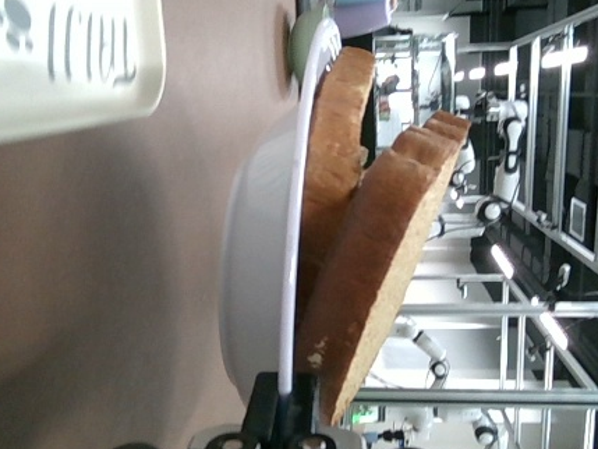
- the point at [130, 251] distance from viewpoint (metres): 0.279
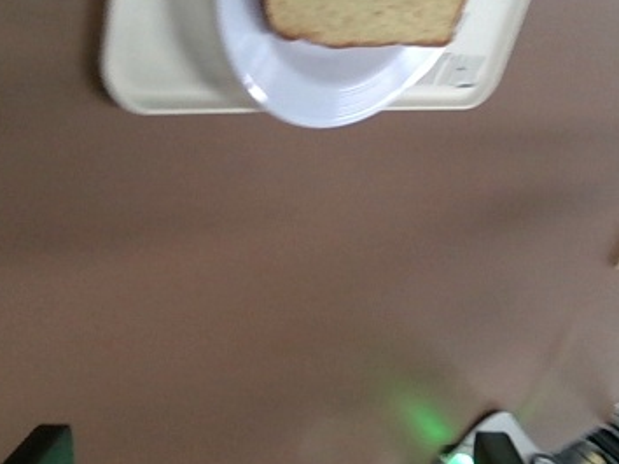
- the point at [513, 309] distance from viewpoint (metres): 0.925
